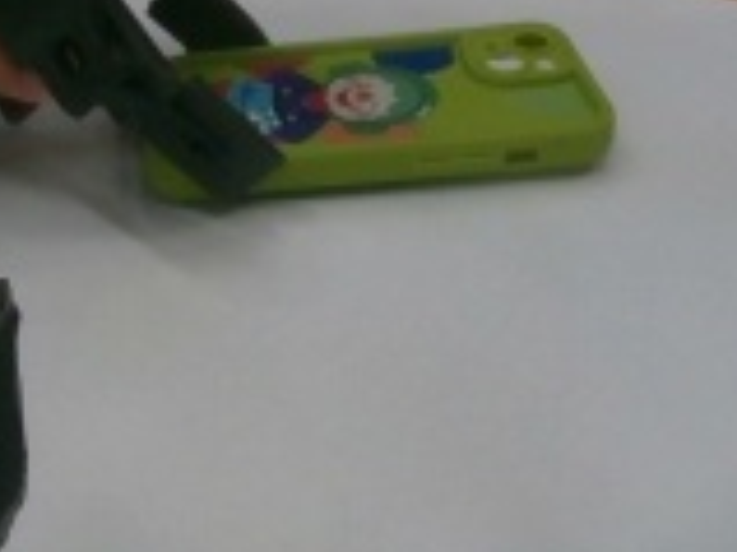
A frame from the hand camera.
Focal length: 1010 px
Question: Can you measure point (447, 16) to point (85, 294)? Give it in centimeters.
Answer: 23.4

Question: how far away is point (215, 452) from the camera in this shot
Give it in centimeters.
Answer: 23.2

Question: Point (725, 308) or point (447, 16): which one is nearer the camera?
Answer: point (725, 308)

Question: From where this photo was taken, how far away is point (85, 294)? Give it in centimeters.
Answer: 28.1

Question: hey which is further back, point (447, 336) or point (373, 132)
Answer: point (373, 132)

